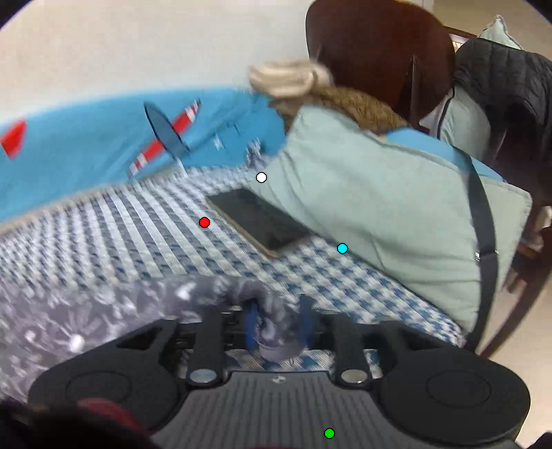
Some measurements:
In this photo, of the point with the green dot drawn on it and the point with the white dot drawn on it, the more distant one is the point with the white dot drawn on it.
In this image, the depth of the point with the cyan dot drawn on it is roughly 334 millimetres.
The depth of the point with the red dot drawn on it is 340 millimetres.
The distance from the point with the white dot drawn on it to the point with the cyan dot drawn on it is 176 millimetres.
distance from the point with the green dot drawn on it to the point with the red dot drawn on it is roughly 326 millimetres
